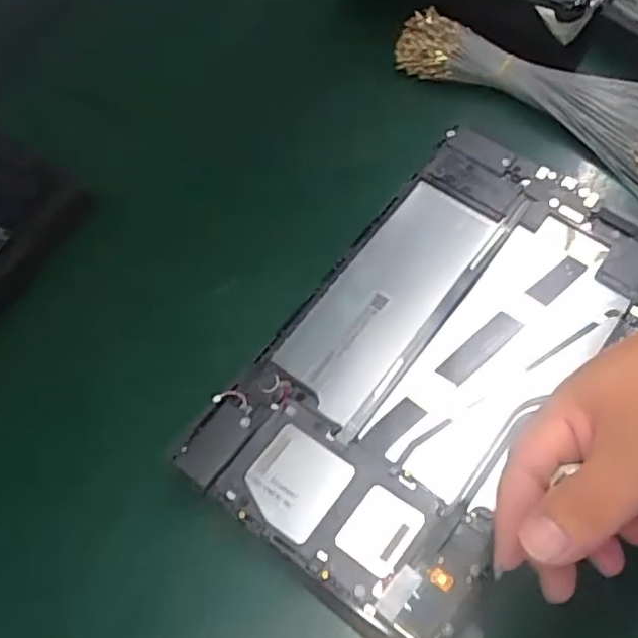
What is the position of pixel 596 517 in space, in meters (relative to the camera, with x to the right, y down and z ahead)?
(0.087, 0.062, 0.177)

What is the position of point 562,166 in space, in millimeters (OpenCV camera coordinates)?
(154, -94, 376)

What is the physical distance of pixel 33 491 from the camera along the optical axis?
355 mm

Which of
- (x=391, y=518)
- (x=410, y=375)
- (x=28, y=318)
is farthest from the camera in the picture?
(x=28, y=318)

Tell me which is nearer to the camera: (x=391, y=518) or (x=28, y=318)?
(x=391, y=518)

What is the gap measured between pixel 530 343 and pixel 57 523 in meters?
0.262

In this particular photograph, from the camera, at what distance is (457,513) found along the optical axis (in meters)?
0.266

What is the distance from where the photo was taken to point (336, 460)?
28.9 centimetres

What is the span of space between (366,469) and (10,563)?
7.39 inches

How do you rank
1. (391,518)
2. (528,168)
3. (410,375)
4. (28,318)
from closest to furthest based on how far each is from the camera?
1. (391,518)
2. (410,375)
3. (528,168)
4. (28,318)

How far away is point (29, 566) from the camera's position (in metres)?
0.336

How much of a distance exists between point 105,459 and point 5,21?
315 millimetres

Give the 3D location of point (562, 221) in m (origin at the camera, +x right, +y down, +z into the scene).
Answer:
(0.131, -0.051, 0.319)

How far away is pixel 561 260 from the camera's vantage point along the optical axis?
12.31 inches

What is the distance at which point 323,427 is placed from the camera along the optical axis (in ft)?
0.972

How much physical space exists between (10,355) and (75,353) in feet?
0.101

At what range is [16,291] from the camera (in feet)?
1.281

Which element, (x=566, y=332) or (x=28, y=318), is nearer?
(x=566, y=332)

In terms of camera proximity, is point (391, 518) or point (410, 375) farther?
point (410, 375)

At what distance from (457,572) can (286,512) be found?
3.21 inches

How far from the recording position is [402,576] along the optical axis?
0.849 feet

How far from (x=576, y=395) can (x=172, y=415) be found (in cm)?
25.6

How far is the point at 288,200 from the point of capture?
1.323ft
